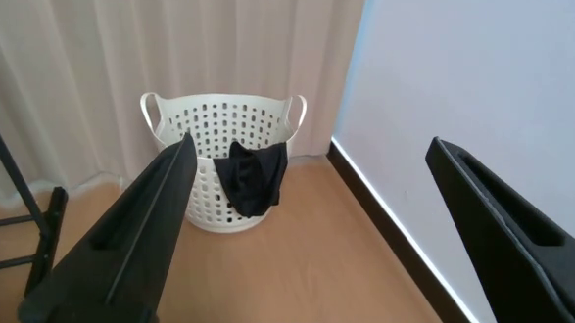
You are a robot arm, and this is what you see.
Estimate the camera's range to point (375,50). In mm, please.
1025
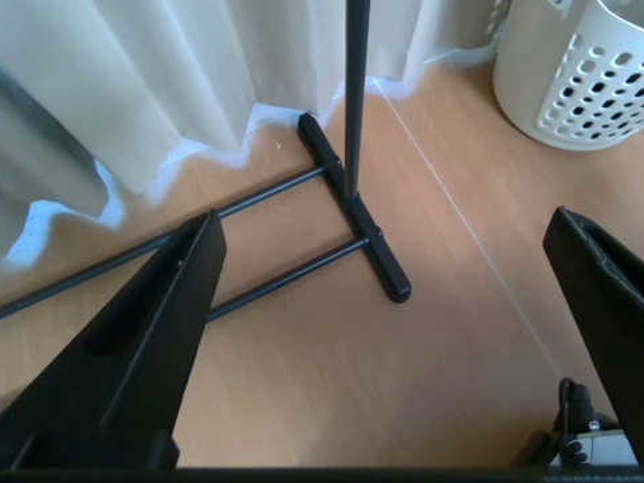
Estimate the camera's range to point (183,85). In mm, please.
682
